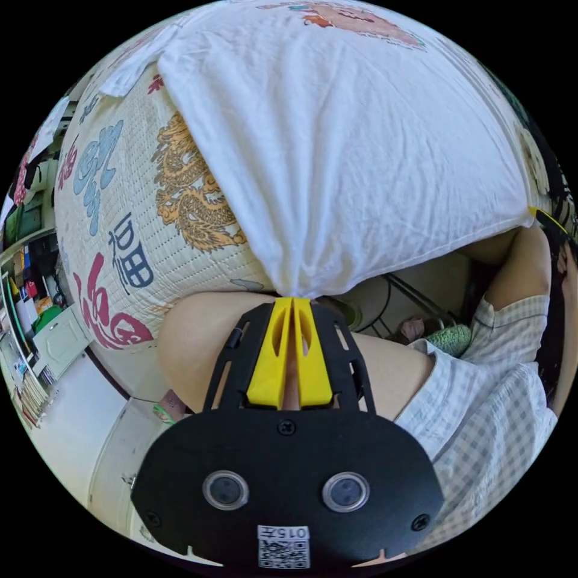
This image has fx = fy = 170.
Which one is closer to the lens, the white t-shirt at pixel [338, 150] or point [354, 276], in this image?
The white t-shirt at pixel [338, 150].
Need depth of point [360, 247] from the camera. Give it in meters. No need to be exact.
Depth: 0.16 m.
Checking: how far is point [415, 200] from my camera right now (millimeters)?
Roughly 133 mm from the viewpoint.
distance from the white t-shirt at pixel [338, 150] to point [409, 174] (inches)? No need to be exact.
approx 3 in
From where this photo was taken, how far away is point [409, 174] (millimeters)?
Depth: 121 mm.
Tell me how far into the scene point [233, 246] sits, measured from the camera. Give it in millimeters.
Somewhere near 157 mm.
